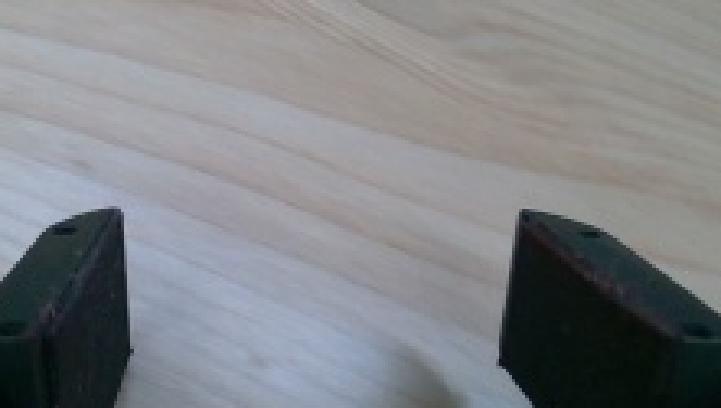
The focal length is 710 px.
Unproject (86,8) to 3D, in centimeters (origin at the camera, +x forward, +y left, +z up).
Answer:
(13.9, 5.5, 4.0)

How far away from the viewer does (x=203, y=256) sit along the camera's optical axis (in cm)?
11.6

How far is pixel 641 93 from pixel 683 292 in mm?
101

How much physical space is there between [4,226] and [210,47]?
0.182 ft

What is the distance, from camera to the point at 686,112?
0.17 meters

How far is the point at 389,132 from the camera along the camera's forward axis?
142mm

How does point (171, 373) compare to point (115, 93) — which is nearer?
point (171, 373)

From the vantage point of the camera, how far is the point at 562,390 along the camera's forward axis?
0.09 meters

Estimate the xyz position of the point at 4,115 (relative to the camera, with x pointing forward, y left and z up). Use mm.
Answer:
(120, 64, 16)

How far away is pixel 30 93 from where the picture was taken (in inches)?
4.89

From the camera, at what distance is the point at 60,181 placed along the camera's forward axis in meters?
0.12

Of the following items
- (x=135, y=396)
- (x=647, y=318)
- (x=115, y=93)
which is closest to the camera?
(x=647, y=318)

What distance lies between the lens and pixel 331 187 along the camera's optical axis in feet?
0.43

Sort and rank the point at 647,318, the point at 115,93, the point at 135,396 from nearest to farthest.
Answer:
the point at 647,318 → the point at 135,396 → the point at 115,93

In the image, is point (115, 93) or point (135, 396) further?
point (115, 93)

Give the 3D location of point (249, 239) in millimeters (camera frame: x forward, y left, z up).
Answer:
(120, 19, -6)

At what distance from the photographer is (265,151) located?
0.431 feet

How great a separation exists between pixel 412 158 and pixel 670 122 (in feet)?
0.21

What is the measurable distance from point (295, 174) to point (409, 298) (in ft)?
0.10

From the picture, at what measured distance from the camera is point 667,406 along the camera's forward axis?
2.80 inches

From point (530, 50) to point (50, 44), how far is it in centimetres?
10.3

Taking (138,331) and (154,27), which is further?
(154,27)
